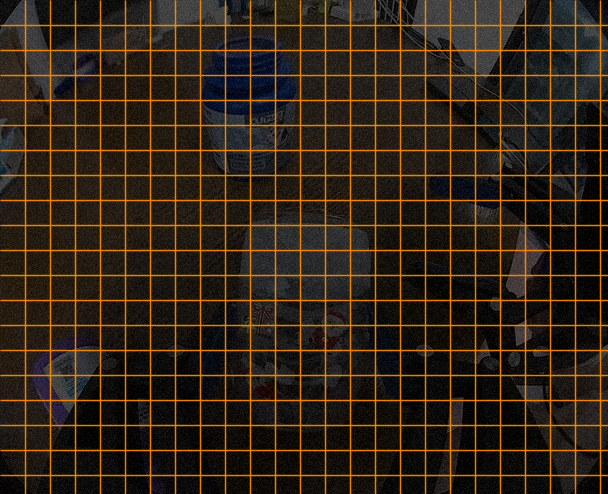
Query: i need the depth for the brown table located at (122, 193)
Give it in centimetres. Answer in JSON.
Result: {"result_cm": 16.7}
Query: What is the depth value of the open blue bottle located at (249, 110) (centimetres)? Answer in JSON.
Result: {"result_cm": 12.1}
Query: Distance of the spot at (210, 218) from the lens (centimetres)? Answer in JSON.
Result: {"result_cm": 16.7}
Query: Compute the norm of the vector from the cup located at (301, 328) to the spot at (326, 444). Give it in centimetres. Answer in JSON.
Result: {"result_cm": 10.0}
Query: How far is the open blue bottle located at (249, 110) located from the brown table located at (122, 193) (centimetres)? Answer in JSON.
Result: {"result_cm": 13.8}
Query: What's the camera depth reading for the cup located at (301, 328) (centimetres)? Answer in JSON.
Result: {"result_cm": 8.6}
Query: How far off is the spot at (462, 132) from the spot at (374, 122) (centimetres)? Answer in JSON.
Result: {"result_cm": 15.0}
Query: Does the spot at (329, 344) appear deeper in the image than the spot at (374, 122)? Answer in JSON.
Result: {"result": false}
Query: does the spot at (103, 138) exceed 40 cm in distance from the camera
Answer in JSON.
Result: {"result": false}
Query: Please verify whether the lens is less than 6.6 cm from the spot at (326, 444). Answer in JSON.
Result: {"result": false}
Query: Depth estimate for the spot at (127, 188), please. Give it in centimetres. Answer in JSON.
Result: {"result_cm": 16.9}
